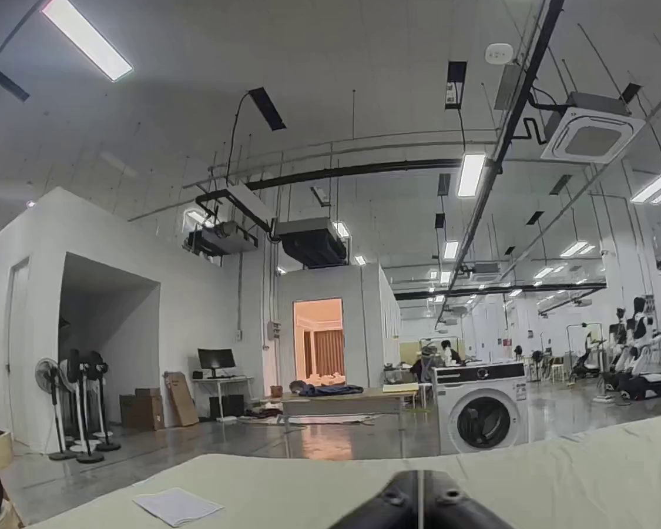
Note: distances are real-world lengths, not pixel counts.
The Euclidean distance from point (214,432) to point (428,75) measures 6.56 m.
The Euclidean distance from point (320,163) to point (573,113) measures 5.40 m.
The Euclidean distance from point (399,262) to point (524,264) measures 3.58 m.
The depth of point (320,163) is 7.37 m.
